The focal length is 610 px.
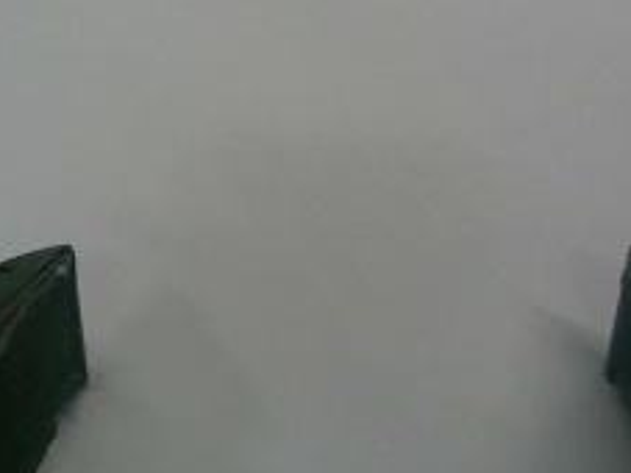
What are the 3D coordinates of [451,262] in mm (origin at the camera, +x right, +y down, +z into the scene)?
(25, 5, 114)

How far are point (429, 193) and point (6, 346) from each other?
0.085 m

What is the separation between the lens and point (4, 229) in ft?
0.381

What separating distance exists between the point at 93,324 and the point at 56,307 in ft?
0.098

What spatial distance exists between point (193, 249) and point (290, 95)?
0.047 metres

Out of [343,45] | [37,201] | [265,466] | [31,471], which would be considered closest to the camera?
[31,471]

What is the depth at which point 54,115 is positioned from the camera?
5.31 inches

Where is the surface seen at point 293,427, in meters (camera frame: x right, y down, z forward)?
(-0.004, 0.030, 0.095)

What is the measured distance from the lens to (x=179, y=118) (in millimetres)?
135

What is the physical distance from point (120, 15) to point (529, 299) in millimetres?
123

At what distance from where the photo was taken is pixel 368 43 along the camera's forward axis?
0.152 meters

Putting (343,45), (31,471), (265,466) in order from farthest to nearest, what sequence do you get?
(343,45) > (265,466) > (31,471)

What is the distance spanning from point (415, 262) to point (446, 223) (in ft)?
0.037

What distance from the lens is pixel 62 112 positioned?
0.444 ft

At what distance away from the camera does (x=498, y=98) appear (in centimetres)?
14.1

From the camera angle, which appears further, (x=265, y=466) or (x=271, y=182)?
(x=271, y=182)

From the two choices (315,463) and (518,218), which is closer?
(315,463)

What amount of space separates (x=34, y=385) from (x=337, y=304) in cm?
5.3

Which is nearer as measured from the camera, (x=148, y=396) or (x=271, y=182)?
(x=148, y=396)

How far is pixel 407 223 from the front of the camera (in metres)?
0.119

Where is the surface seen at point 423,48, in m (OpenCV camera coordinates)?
(0.027, -0.046, 0.151)

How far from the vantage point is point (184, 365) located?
0.331 feet

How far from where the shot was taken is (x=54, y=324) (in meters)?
0.076
